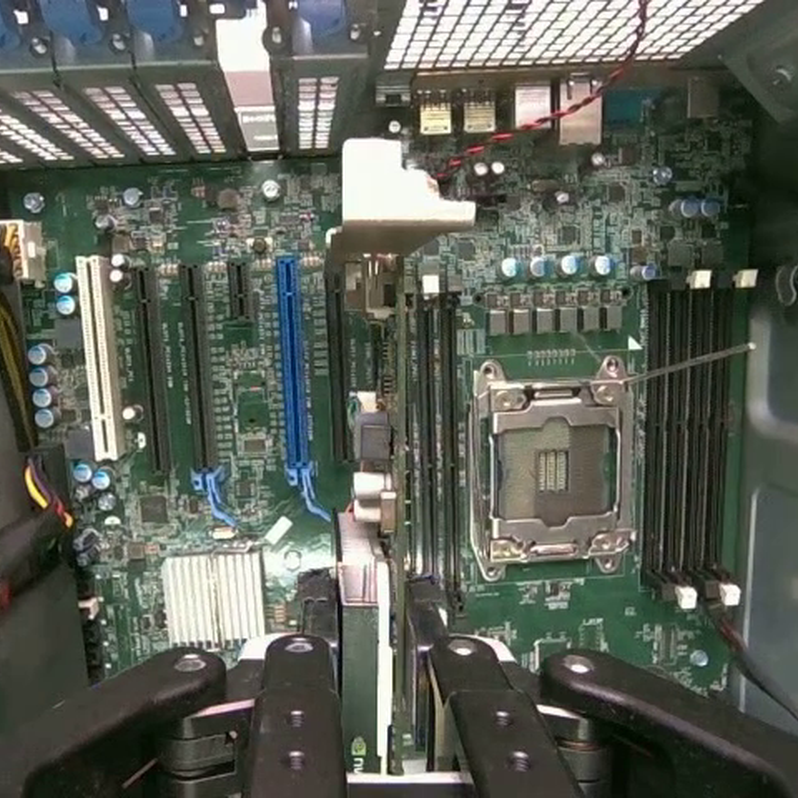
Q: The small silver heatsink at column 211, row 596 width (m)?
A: Something like 0.044 metres.
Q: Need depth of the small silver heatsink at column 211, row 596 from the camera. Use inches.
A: It's roughly 11.7 inches from the lens.
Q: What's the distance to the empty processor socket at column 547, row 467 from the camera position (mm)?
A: It's about 298 millimetres away.
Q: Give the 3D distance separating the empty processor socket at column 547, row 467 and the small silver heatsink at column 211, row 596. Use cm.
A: I'd say 16.4 centimetres.
